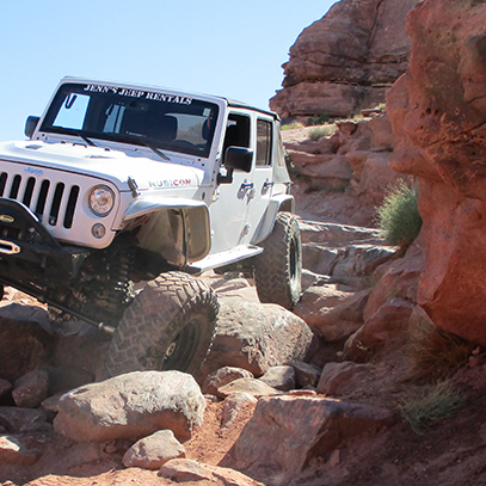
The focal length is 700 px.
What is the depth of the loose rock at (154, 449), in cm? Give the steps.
Endpoints: (123, 464), (178, 441)
Physical size ≈ 33.0 cm
Apparent size = √((178 - 123)² + (464 - 441)²) = 60 px
Depth = focal length × physical size / apparent size = 700 × 33.0 / 60 = 385.0 cm
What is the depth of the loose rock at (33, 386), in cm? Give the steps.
Endpoints: (34, 370), (34, 407)
Physical size ≈ 27.3 cm
Apparent size = 407 - 370 = 37 px
Depth = focal length × physical size / apparent size = 700 × 27.3 / 37 = 516.5 cm
